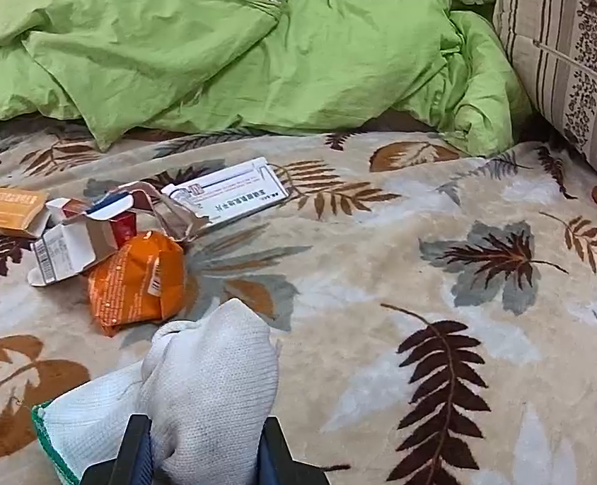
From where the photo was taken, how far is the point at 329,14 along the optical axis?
0.66m

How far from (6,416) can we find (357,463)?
0.20 m

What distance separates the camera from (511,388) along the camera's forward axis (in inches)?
9.34

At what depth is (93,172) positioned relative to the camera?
48.3 centimetres

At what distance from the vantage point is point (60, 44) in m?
0.52

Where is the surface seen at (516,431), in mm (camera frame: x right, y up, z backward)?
(130, -98, -209)

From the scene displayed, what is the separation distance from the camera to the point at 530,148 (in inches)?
26.11

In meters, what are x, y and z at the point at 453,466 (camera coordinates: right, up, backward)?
(0.084, -0.107, -0.190)

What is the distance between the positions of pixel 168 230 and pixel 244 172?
145 millimetres

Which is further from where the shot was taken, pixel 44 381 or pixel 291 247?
pixel 291 247

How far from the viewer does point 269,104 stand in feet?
2.06

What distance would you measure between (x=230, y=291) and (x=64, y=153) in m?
0.38

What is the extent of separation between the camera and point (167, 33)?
57.0 cm

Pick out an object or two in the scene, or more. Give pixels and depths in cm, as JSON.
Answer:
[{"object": "bunched white sock", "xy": [215, 392], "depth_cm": 10.8}]

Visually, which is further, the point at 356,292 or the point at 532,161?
the point at 532,161

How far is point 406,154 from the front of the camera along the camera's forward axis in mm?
580

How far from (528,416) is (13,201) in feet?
1.49

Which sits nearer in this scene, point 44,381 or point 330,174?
point 44,381
